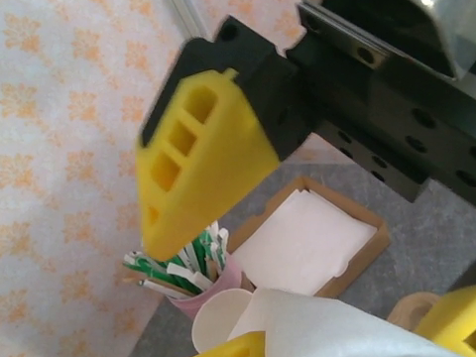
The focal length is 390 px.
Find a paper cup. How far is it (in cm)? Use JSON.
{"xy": [220, 318], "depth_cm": 45.7}
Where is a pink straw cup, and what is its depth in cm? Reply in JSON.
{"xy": [190, 274], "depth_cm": 47.8}
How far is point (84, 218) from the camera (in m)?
0.623
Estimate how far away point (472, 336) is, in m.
0.087
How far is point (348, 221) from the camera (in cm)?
67.2
